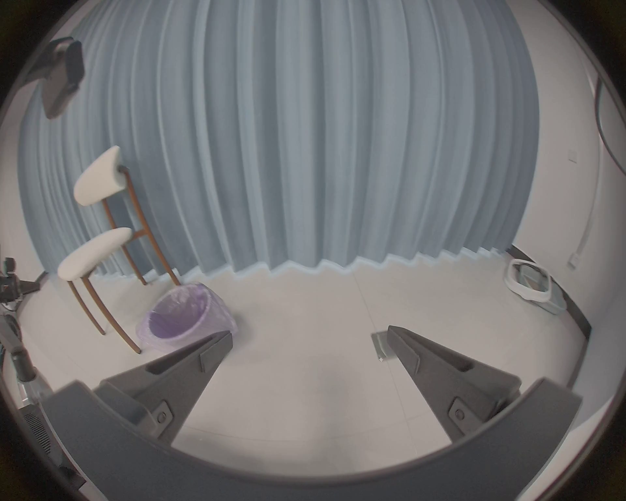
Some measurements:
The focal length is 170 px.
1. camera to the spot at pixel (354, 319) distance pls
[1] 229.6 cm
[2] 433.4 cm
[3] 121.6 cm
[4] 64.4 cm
[4] 64.4 cm
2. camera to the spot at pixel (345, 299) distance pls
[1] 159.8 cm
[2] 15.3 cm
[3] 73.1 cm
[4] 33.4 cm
[3] 73.1 cm
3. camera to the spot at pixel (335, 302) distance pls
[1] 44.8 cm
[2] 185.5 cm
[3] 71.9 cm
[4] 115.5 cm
[3] 71.9 cm
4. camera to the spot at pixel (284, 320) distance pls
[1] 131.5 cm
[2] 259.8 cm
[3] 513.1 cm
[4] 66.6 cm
[4] 66.6 cm
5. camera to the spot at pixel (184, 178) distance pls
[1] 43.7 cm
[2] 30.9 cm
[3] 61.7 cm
[3] 61.7 cm
